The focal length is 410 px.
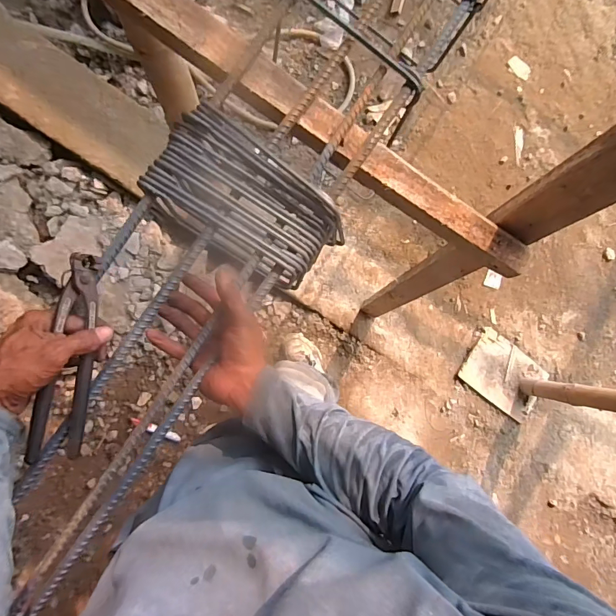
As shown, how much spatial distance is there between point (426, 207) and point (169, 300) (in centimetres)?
34.7

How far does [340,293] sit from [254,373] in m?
0.95

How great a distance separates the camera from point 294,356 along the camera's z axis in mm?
1332

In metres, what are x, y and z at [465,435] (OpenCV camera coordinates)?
(0.563, 0.457, 1.403)

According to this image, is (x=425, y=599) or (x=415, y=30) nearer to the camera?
(x=425, y=599)

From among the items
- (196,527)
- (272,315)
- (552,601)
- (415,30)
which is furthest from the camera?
(415,30)

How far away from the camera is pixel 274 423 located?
0.43m

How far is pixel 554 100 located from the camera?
1576 mm

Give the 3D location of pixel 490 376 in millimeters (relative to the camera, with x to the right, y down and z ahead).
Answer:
(645, 243, 1400)

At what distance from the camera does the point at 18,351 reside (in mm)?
400

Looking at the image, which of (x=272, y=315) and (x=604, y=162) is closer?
(x=604, y=162)

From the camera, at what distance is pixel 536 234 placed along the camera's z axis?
52.4cm

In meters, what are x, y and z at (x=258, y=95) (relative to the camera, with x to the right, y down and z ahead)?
(-0.060, -0.262, 0.525)

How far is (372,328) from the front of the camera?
4.535 ft

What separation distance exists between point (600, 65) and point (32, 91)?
2018 millimetres

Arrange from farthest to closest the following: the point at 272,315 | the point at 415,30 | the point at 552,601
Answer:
the point at 415,30 > the point at 272,315 > the point at 552,601

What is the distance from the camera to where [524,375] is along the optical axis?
1396 millimetres

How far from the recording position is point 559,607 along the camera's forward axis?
0.707ft

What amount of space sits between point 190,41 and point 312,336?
0.97 metres

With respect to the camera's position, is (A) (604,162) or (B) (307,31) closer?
(A) (604,162)

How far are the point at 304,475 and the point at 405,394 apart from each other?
103.2 centimetres

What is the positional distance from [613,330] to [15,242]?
82.56 inches

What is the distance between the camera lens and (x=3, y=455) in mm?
386
